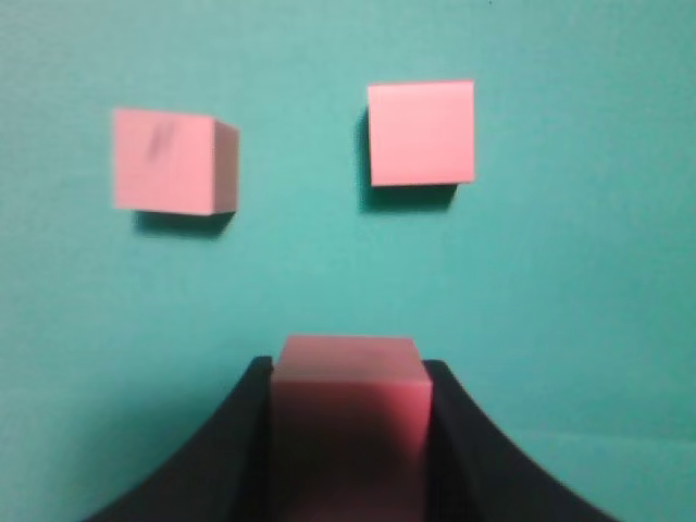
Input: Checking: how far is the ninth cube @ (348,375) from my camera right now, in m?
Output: 0.097
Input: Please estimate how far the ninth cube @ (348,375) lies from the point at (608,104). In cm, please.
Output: 14.5
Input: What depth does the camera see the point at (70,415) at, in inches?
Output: 8.7
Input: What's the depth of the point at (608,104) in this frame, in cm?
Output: 18.6
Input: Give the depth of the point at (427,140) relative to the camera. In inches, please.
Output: 6.4
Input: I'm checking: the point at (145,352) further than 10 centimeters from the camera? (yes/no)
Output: Yes.
